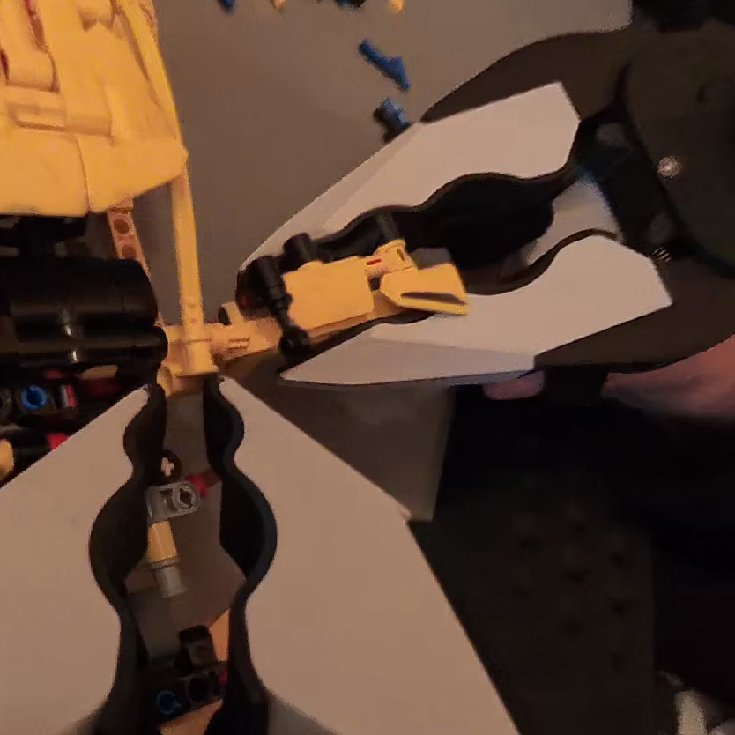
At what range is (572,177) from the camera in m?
0.236

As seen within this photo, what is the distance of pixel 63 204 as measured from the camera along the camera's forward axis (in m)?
0.111

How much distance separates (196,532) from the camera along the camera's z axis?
0.619ft

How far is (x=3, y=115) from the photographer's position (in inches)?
4.29
